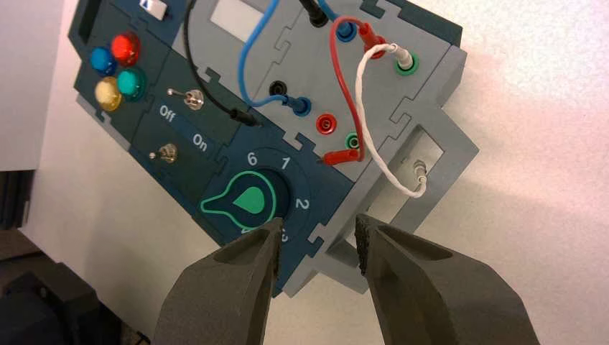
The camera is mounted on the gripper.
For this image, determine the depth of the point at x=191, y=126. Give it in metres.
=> 0.259 m
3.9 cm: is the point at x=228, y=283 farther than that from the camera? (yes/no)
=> yes
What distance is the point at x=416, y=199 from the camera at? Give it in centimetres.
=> 18.5 cm
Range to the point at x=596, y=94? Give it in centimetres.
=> 21.4 cm
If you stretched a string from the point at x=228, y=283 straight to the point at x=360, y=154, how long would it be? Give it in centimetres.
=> 12.6 cm
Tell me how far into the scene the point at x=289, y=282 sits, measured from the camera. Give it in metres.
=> 0.224 m
